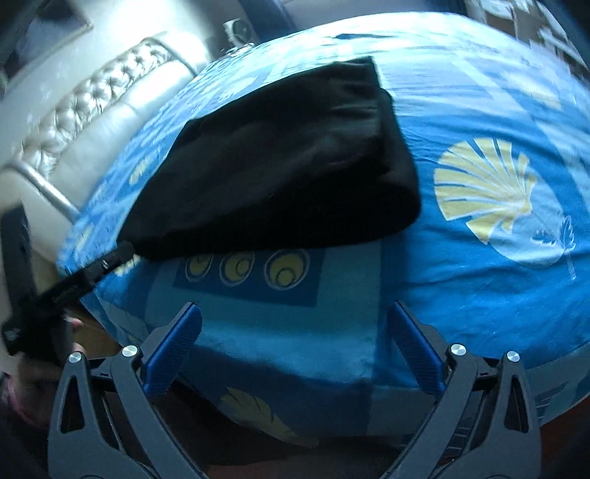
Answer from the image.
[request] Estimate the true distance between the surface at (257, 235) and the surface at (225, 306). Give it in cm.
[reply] 6.2 cm.
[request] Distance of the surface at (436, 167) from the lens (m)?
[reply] 0.159 m.
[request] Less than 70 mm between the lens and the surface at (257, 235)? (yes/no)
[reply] No.
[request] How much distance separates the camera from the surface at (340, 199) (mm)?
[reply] 134 mm.
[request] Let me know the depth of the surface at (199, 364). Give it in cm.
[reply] 15.0 cm.
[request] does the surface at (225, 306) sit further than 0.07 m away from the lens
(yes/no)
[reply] Yes.
